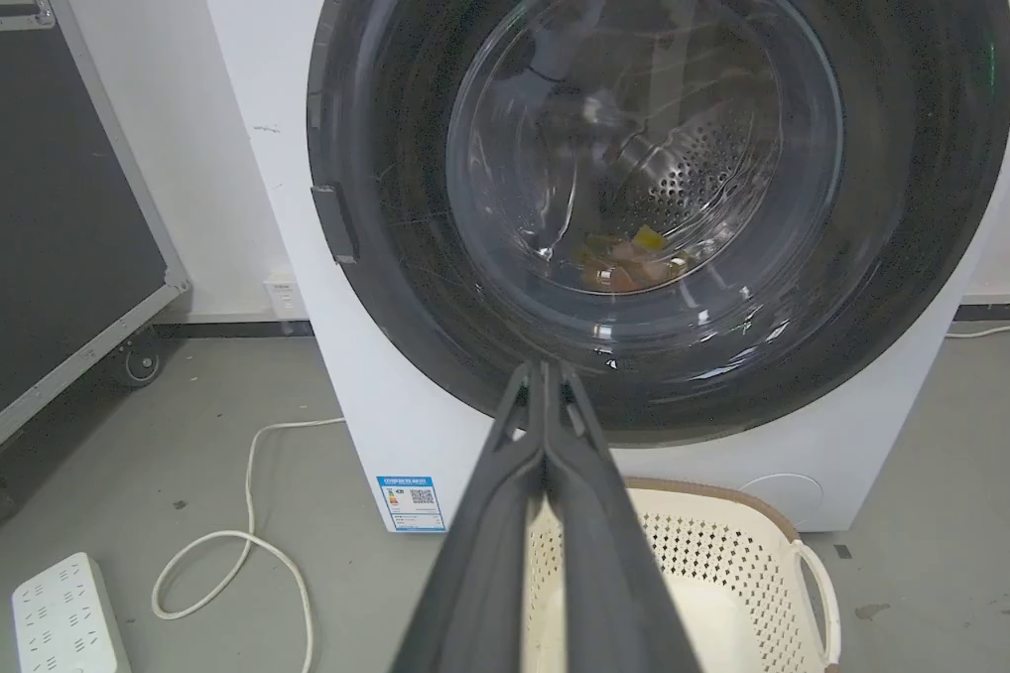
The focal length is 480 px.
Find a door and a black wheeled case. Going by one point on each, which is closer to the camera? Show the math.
Door: at (913, 249), depth ≈ 35.5 cm
Black wheeled case: at (19, 249), depth ≈ 71.2 cm
Compare the depths: 35.5 < 71.2
Answer: door
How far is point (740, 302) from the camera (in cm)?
44.2
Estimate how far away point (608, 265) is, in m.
0.46
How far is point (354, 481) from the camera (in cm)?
75.9
